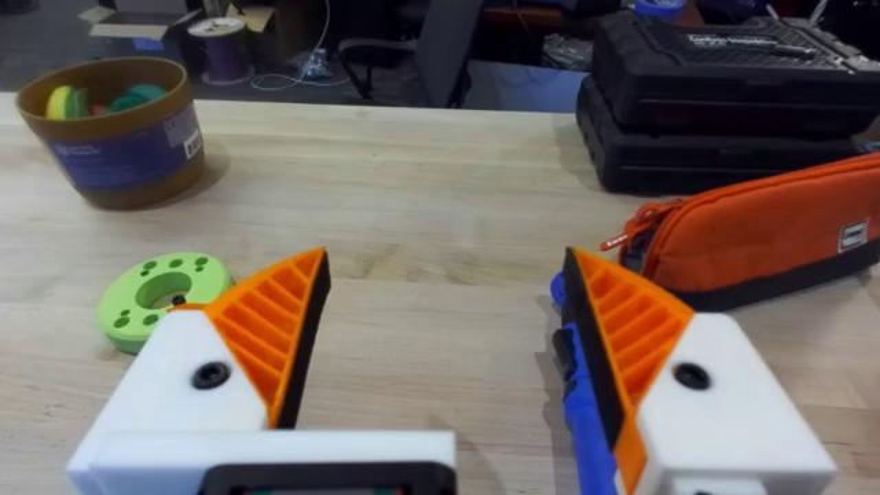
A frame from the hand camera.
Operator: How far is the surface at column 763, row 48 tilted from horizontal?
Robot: 2°
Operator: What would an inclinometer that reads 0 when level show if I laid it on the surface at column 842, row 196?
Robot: 79°
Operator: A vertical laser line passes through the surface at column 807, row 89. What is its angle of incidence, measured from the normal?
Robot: 83°
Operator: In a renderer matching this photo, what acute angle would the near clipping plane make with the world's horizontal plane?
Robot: 49°
